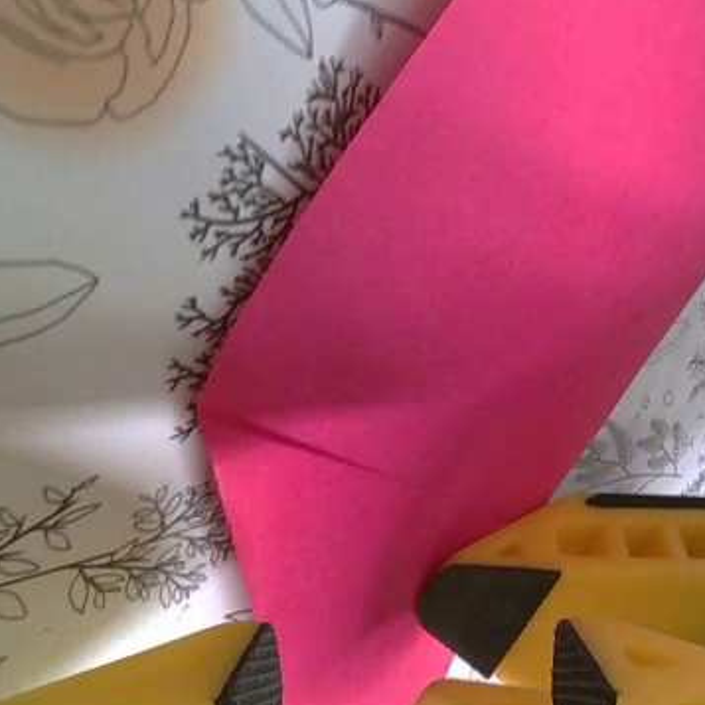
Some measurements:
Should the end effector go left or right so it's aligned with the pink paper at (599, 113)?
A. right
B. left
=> A.
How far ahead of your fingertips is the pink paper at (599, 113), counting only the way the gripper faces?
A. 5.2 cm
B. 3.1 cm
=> A.
